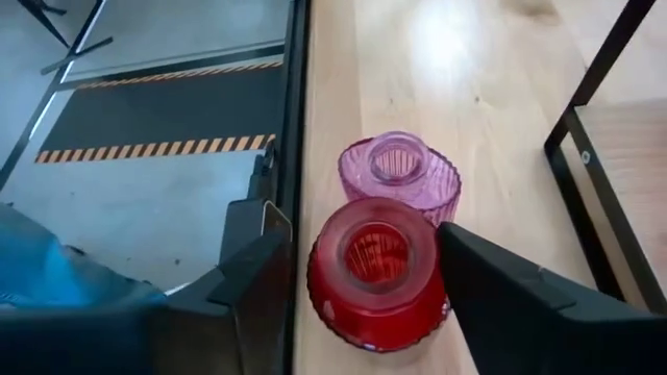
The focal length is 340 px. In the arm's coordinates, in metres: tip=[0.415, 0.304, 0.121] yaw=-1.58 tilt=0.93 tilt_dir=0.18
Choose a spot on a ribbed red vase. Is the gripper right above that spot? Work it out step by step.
Ribbed red vase: at (377, 273)
Going straight down, the gripper lands at: (364, 244)
Gap right in the image ≈ 0.004 m
Gap up in the image ≈ -0.012 m
Image right, in the arm's axes = (cos(yaw), sin(yaw)) = (cos(-1.58), sin(-1.58)) = (-0.009, -1.000)
Image up, in the arm's axes = (-sin(yaw), cos(yaw)) = (1.000, -0.009)
Move = gap right * image right + gap up * image up = 0.004 * (-0.009, -1.000) + (-0.012) * (1.000, -0.009) = (-0.012, -0.004) m
New position = tip + move = (0.415, 0.304) + (-0.012, -0.004) = (0.403, 0.300) m
Distance to move = sqrt((-0.012)^2 + (-0.004)^2) = 0.013 m
Lined up (within 0.02 m)? 0.013 < 0.02, so yes
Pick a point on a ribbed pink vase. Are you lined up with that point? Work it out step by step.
Ribbed pink vase: at (398, 169)
Going straight down, the gripper lands at: (364, 244)
Gap right in the image ≈ 0.012 m
Gap up in the image ≈ 0.055 m
Image right, in the arm's axes = (cos(yaw), sin(yaw)) = (cos(-1.58), sin(-1.58)) = (-0.009, -1.000)
Image up, in the arm's axes = (-sin(yaw), cos(yaw)) = (1.000, -0.009)
Move = gap right * image right + gap up * image up = 0.012 * (-0.009, -1.000) + 0.055 * (1.000, -0.009) = (0.055, -0.012) m
New position = tip + move = (0.415, 0.304) + (0.055, -0.012) = (0.470, 0.292) m
Distance to move = sqrt(0.055^2 + (-0.012)^2) = 0.056 m
Lined up (within 0.02 m)? 0.056 >= 0.02, so no
